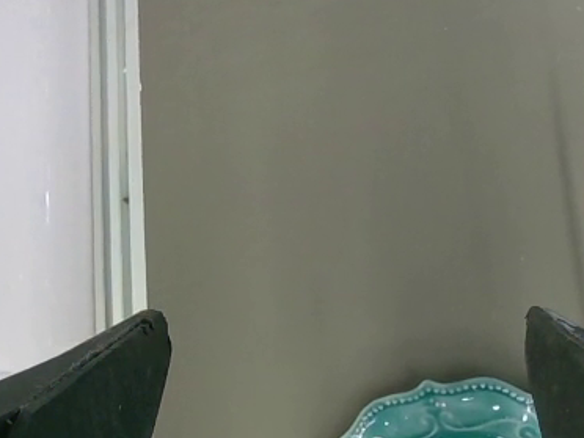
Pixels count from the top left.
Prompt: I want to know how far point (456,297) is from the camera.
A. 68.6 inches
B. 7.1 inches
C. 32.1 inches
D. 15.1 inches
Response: D. 15.1 inches

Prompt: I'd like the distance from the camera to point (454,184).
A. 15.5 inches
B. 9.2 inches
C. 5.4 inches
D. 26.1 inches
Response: A. 15.5 inches

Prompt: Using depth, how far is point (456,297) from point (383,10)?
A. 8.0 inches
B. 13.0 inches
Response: A. 8.0 inches

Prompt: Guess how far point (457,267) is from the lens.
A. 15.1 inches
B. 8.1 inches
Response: A. 15.1 inches

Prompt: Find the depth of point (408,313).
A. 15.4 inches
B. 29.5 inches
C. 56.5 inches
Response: A. 15.4 inches

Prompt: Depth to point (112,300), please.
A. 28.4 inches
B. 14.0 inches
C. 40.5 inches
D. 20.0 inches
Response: D. 20.0 inches

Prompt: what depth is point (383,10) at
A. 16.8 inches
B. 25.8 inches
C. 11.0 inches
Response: A. 16.8 inches

